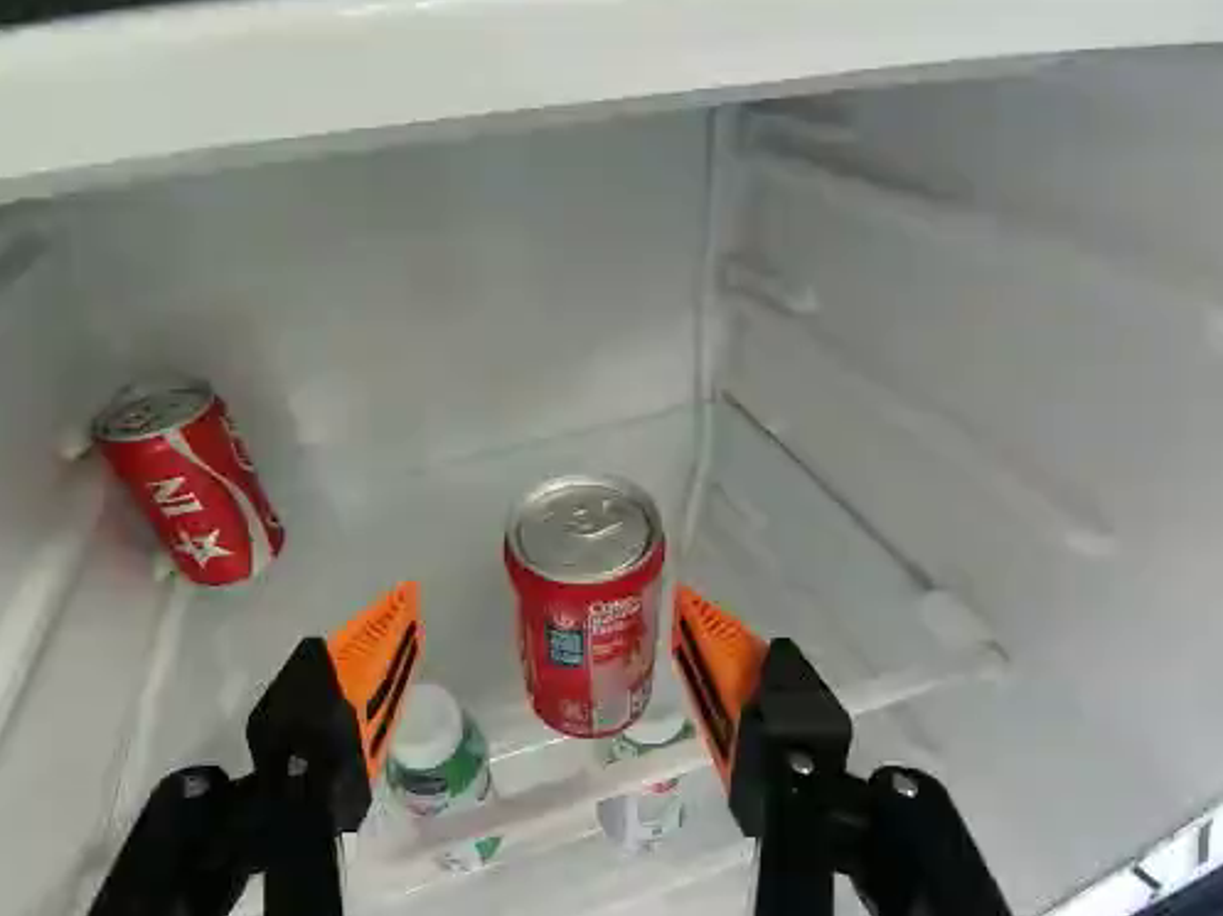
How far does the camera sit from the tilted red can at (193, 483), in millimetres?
288 millimetres

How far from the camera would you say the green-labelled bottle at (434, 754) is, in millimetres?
295 millimetres

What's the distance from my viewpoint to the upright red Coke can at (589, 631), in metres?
0.200 metres

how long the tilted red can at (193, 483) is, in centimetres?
11.3 centimetres

